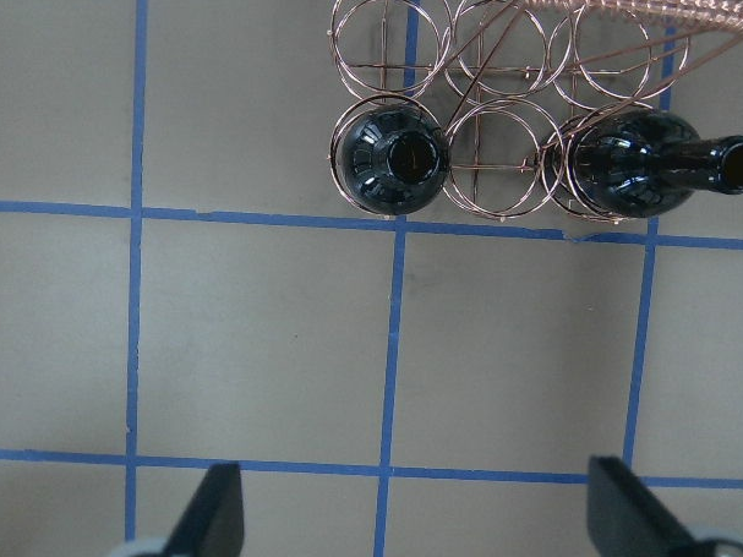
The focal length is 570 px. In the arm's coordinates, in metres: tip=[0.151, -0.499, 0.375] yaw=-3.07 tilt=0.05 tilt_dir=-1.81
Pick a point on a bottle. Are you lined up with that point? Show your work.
Bottle: at (394, 147)
Where the gripper would land: (377, 307)
Gap right in the image ≈ 0.004 m
Gap up in the image ≈ 0.108 m
Image right, in the arm's axes = (cos(yaw), sin(yaw)) = (cos(-3.07), sin(-3.07)) = (-0.997, -0.072)
Image up, in the arm's axes = (-sin(yaw), cos(yaw)) = (0.072, -0.997)
Move = gap right · image right + gap up · image up = 0.004 · (-0.997, -0.072) + 0.108 · (0.072, -0.997) = (0.004, -0.108) m
New position = tip + move = (0.151, -0.499) + (0.004, -0.108) = (0.155, -0.607) m
Distance to move = √(0.004² + (-0.108)²) = 0.108 m
Lined up (within 0.02 m)? 0.108 ≥ 0.02, so no
